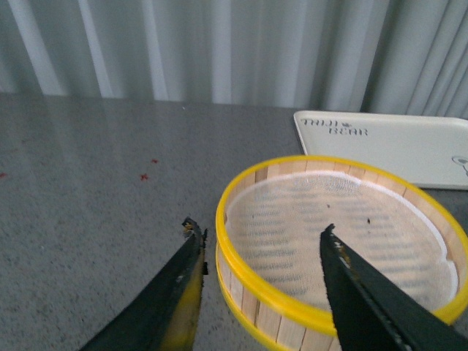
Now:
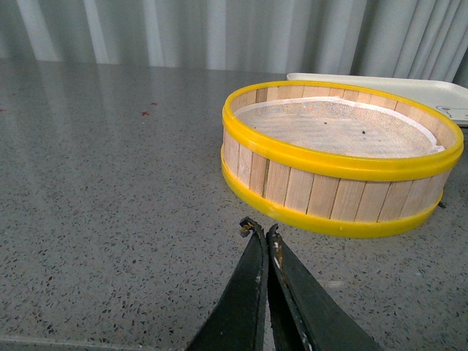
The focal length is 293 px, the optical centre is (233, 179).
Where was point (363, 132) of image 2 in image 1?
[368, 221]
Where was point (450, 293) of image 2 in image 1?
out of view
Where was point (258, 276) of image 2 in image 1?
on the gripper
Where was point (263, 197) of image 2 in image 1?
[255, 326]
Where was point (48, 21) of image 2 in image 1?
[54, 58]
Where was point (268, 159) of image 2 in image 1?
[258, 299]
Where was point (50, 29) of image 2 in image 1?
[56, 66]
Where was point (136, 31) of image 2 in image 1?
[140, 66]
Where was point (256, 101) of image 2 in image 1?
[255, 181]
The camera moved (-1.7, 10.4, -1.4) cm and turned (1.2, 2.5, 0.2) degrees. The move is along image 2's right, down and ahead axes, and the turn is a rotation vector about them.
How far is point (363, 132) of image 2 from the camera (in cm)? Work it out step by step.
Same point in image 1: (368, 221)
Lens distortion: small
Without the rotation = (368, 221) rotated by (-1.2, -2.5, -0.2) degrees = (353, 226)
Parallax in y = 226 − 132 = 94 px
Pixels from centre = 226 − 179 = 47 px
Depth = (focal length × move down − pixels from centre × move ahead) / parallax = (293 × 10.4 − 47 × (-1.4)) / 94 = (3047.2 − (-65.8)) / 94 = 3113 / 94 = 33.1 cm
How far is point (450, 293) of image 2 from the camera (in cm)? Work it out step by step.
Same point in image 1: out of view, so can't triangulate
Depth by eye ≈ 18.4 cm
